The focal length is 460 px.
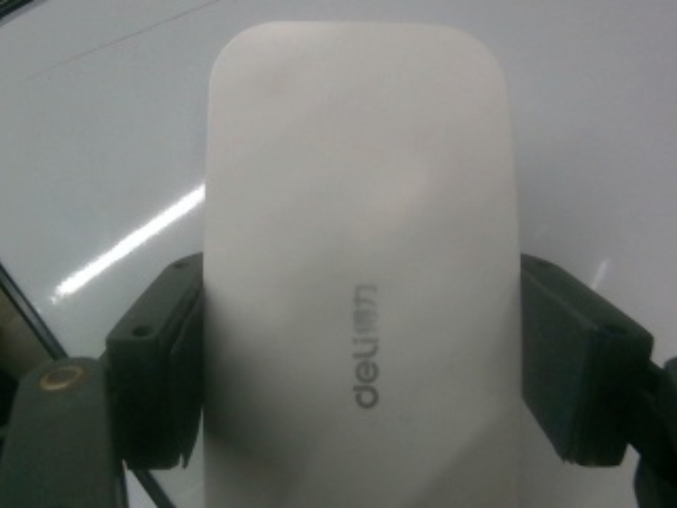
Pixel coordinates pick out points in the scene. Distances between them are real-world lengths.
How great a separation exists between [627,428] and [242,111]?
0.09 metres

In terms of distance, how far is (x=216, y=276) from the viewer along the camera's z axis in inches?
3.41

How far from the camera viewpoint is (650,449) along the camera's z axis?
0.226 feet

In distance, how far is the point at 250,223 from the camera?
88 mm

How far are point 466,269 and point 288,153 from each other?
0.04 meters

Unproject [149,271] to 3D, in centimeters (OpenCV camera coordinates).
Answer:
(-4.6, 0.4, 11.0)

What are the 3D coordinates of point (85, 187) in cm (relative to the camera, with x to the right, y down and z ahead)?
(-6.1, -1.6, 10.7)

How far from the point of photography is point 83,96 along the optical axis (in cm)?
10.7

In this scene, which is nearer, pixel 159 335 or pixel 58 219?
pixel 159 335

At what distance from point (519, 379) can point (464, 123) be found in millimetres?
52

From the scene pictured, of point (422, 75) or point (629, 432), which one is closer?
point (629, 432)

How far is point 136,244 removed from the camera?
0.11m

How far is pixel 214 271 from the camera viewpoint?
0.285 ft

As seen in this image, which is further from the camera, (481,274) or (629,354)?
(481,274)

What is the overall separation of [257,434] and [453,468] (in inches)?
1.47

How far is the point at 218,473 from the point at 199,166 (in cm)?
6.8

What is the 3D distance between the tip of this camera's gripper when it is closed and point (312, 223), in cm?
3.0

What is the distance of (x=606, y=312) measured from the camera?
0.08 meters

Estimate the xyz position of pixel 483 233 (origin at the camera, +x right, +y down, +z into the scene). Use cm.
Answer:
(2.9, -0.4, 9.3)

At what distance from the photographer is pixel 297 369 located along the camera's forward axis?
0.281 ft

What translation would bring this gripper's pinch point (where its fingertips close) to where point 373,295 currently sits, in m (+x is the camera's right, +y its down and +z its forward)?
(0.003, 0.000, -0.025)

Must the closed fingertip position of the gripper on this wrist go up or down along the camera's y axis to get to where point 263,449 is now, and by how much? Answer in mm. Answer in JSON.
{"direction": "down", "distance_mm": 29}

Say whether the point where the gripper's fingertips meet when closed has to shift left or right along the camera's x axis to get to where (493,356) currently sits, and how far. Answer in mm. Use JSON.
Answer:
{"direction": "right", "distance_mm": 27}

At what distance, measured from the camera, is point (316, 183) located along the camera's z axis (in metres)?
0.09

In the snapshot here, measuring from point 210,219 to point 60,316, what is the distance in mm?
50
